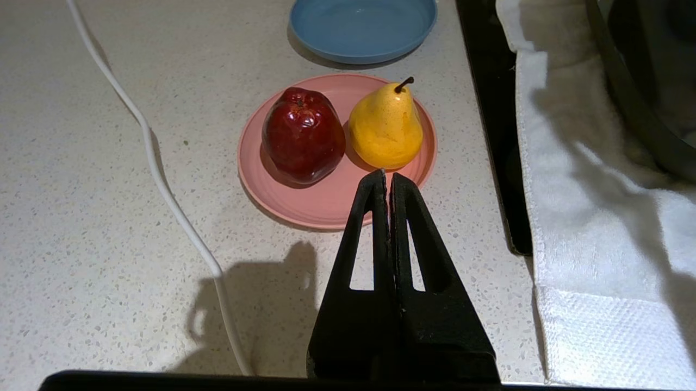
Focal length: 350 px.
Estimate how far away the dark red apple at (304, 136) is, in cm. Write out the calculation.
True span ≈ 7.7 cm
Edge pixels: (279, 98), (328, 173)
Apparent span = √((328 - 279)² + (173 - 98)²) = 90 px
Depth = focal length · true span / apparent span = 350 · 7.7 / 90 = 29.9 cm
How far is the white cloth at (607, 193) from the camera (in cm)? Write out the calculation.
True span ≈ 14.2 cm
Edge pixels: (526, 204), (684, 183)
Apparent span = √((684 - 526)² + (204 - 183)²) = 159 px
Depth = focal length · true span / apparent span = 350 · 14.2 / 159 = 31.3 cm
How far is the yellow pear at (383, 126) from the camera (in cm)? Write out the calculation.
True span ≈ 6.3 cm
Edge pixels: (349, 132), (419, 120)
Apparent span = √((419 - 349)² + (132 - 120)²) = 71 px
Depth = focal length · true span / apparent span = 350 · 6.3 / 71 = 31.1 cm
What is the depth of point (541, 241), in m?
0.295
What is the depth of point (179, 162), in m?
0.369
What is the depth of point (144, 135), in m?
0.390
